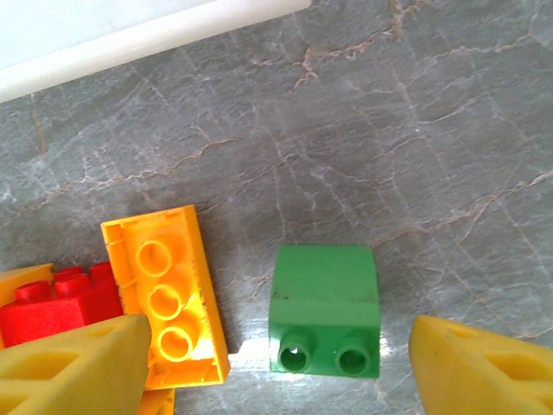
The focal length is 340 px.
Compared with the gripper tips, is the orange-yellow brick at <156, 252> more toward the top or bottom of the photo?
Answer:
The orange-yellow brick at <156, 252> is closer to the top edge than the gripper tips.
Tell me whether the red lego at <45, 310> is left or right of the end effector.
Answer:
Left, that's it.
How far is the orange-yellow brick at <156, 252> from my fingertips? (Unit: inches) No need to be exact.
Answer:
2 inches.
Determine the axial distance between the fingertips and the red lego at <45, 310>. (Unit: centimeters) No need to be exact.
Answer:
It's 1 centimeter.
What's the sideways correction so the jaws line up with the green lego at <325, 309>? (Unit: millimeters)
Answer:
About 12 millimeters right.
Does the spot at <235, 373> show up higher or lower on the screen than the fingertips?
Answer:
In the picture, the spot at <235, 373> appears lower than the fingertips.
